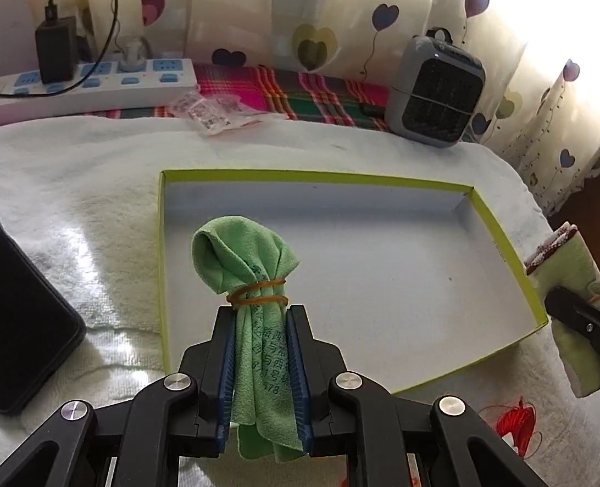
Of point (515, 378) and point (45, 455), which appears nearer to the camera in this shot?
point (45, 455)

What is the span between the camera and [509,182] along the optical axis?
0.407 metres

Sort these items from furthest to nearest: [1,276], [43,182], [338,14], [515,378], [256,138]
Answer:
[338,14] → [256,138] → [515,378] → [43,182] → [1,276]

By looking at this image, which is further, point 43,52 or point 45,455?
point 43,52

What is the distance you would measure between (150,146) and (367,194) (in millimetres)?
177

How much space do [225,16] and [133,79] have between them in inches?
5.46

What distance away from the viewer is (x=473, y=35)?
1.435 feet

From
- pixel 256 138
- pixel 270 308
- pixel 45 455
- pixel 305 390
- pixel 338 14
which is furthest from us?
pixel 338 14

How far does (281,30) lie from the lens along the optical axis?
0.383m

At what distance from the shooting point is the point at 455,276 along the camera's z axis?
25.7 centimetres

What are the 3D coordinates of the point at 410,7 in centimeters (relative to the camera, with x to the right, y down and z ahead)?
(16.3, -31.6, 36.3)

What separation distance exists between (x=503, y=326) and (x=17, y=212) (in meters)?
0.383

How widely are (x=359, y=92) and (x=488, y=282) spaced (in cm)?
32.7

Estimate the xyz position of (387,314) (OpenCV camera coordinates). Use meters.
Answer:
(0.058, 0.047, 0.216)

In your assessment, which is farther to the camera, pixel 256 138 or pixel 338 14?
pixel 338 14

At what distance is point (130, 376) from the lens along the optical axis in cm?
14.9

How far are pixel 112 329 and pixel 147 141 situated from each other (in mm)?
160

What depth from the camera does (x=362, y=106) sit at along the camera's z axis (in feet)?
1.386

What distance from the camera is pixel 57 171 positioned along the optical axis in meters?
0.208

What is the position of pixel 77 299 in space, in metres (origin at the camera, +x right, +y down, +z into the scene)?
(-0.123, 0.033, 0.158)

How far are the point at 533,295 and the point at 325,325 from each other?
185 millimetres

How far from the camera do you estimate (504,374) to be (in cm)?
21.9

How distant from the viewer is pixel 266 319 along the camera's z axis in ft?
0.354
